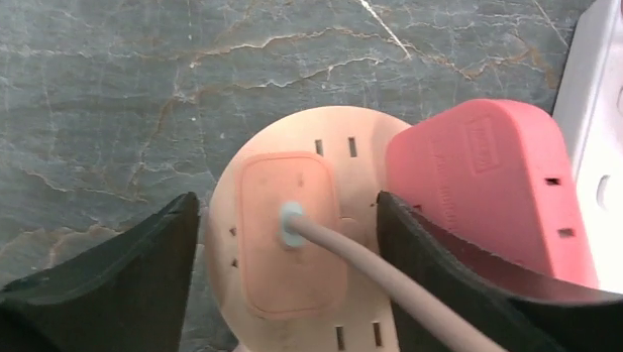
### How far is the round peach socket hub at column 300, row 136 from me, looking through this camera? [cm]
14 centimetres

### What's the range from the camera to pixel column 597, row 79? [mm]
183 millimetres

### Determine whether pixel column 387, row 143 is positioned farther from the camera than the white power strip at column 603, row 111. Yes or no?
no

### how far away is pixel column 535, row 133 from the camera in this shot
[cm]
11 centimetres

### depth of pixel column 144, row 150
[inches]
7 inches

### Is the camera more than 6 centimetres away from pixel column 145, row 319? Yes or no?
yes

